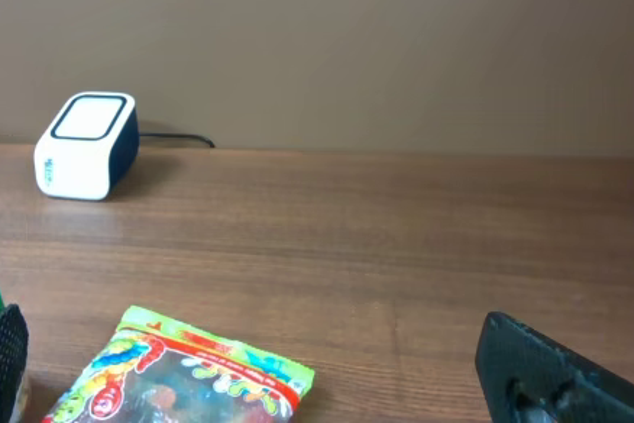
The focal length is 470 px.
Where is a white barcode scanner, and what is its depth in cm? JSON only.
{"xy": [90, 139], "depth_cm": 51.2}
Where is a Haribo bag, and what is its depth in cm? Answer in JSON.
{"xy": [171, 374], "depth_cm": 26.4}
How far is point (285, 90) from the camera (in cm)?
60.0
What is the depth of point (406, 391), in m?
0.292
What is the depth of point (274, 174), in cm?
56.6
